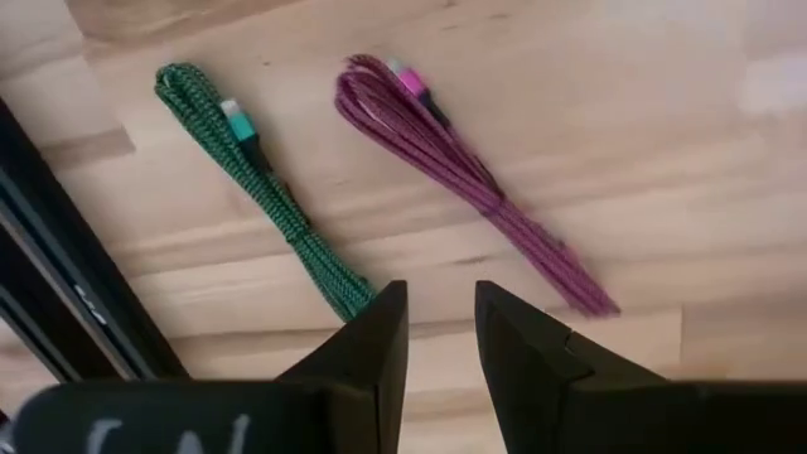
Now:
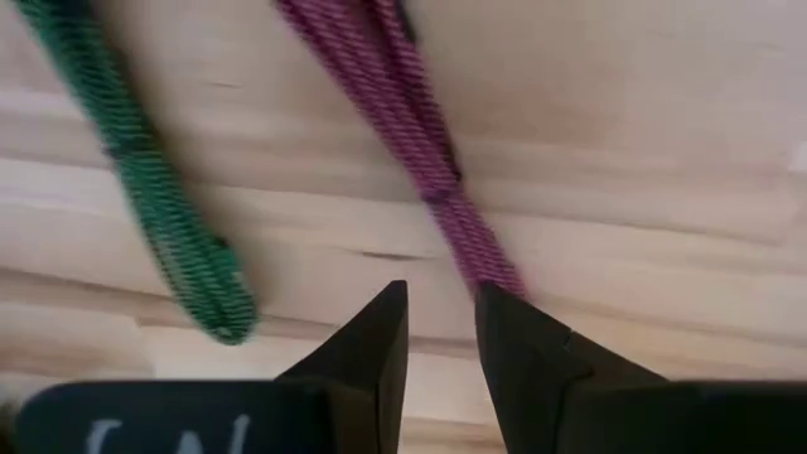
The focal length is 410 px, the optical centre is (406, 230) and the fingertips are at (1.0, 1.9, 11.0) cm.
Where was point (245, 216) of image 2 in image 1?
[375, 258]
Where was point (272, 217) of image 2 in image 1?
[392, 254]
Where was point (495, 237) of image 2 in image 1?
[544, 228]
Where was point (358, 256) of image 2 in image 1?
[452, 266]
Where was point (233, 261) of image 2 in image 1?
[372, 290]
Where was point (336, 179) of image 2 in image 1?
[425, 219]
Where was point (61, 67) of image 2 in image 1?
[262, 202]
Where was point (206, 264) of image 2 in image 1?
[359, 295]
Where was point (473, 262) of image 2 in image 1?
[531, 250]
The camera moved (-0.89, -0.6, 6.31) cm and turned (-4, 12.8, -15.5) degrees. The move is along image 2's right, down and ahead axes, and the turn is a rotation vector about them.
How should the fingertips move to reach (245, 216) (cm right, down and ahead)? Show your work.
Same point in image 1: (375, 258)
Lens distortion: small
With the camera's turn undone = (375, 258) rotated by (4, -12.8, 15.5) degrees = (278, 208)
Disparity in x = 278 − 245 = 33 px
Pixels from centre = 278 − 406 = -128 px
Depth = (focal length × move right − pixels from centre × move ahead) ÷ disparity = (410 × (-0.89) − (-128) × 6.31) ÷ 33 = (-364.9 − (-807.68)) ÷ 33 = 442.78 ÷ 33 = 13.4 cm
Right of the camera = (x − centre x) × depth ÷ focal length = (245 − 406) × 13.4 ÷ 410 = -5.3 cm
Down from the camera = (y − centre y) × depth ÷ focal length = (216 − 230) × 13.4 ÷ 410 = -0.5 cm
Offset = (right, down, depth) − fingertips = (-5.3, -0.5, 13.4) − (1.0, 1.9, 11.0) = (-6.3, -2.4, 2.4) cm
Between the fingers? no
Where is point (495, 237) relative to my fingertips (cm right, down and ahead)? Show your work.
Same point in image 1: (544, 228)
Lens distortion: small
With the camera's turn undone = (544, 228) rotated by (4, -12.8, 15.5) degrees = (448, 224)
Disparity in x = 448 − 495 = -47 px
Pixels from centre = 448 − 406 = 42 px
Depth = (focal length × move right − pixels from centre × move ahead) ÷ disparity = (410 × (-0.89) − 42 × 6.31) ÷ (-47) = (-364.9 − 265.02) ÷ (-47) = -629.92 ÷ (-47) = 13.4 cm
Right of the camera = (x − centre x) × depth ÷ focal length = (495 − 406) × 13.4 ÷ 410 = 2.9 cm
Down from the camera = (y − centre y) × depth ÷ focal length = (237 − 230) × 13.4 ÷ 410 = 0.2 cm
Offset = (right, down, depth) − fingertips = (2.9, 0.2, 13.4) − (1.0, 1.9, 11.0) = (1.9, -1.7, 2.4) cm
Between the fingers? no
